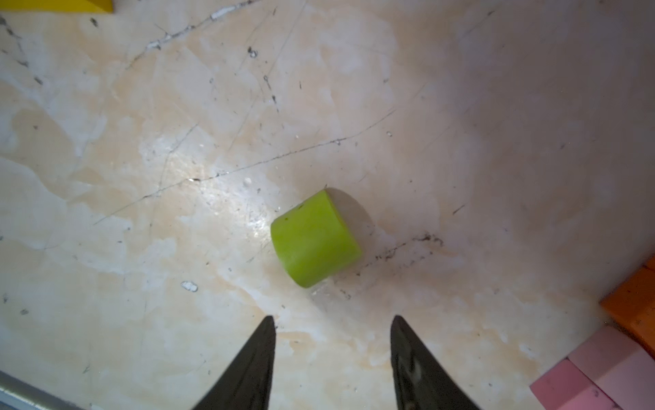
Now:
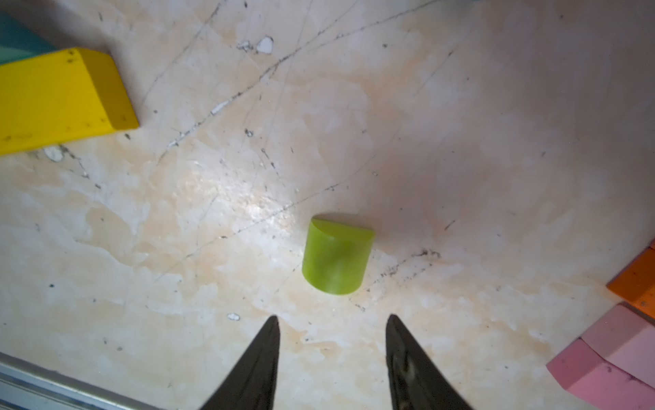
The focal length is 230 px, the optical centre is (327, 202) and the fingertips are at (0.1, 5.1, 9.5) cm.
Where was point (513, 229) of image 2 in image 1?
[521, 226]
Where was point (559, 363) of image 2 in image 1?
[544, 384]
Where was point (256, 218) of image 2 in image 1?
[241, 163]
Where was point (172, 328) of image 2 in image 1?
[105, 291]
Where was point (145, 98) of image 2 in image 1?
out of view
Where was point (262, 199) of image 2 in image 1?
[253, 139]
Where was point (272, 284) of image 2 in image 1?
[247, 250]
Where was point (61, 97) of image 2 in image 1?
out of view
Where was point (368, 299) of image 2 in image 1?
[356, 285]
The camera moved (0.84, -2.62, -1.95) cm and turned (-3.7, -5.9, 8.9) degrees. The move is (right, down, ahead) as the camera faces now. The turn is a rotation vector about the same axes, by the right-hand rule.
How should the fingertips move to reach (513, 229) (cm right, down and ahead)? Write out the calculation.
Same point in image 1: (521, 226)
Lens distortion: small
With the camera's turn undone = (521, 226) rotated by (3.7, 5.9, -8.9) degrees = (566, 178)
Parallax in x = 566 - 513 = 53 px
Pixels from centre = 566 - 327 = 239 px
Depth = (focal length × move right - pixels from centre × move ahead) / parallax = (230 × 0.84 - 239 × (-1.95)) / 53 = (193.2 - (-466.05)) / 53 = 659.25 / 53 = 12.4 cm
Right of the camera = (x - centre x) × depth / focal length = (513 - 327) × 12.4 / 230 = 10.0 cm
Down from the camera = (y - centre y) × depth / focal length = (229 - 202) × 12.4 / 230 = 1.5 cm
Offset = (right, down, depth) - fingertips = (10.0, 1.5, 12.4) - (0.1, 5.1, 9.5) = (9.9, -3.6, 2.9) cm
Would closing now pinch that exact spot? no
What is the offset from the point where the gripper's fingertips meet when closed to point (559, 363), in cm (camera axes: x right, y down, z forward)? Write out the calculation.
Same point in image 1: (544, 384)
Lens distortion: small
With the camera's turn undone = (544, 384) rotated by (3.7, 5.9, -8.9) degrees = (609, 341)
Parallax in x = 609 - 559 = 50 px
Pixels from centre = 609 - 327 = 282 px
Depth = (focal length × move right - pixels from centre × move ahead) / parallax = (230 × 0.84 - 282 × (-1.95)) / 50 = (193.2 - (-549.9)) / 50 = 743.1 / 50 = 14.9 cm
Right of the camera ≈ 15.0 cm
Down from the camera ≈ 9.7 cm
Offset = (right, down, depth) - fingertips = (15.0, 9.7, 14.9) - (0.1, 5.1, 9.5) = (14.9, 4.6, 5.4) cm
Would closing now pinch that exact spot? no
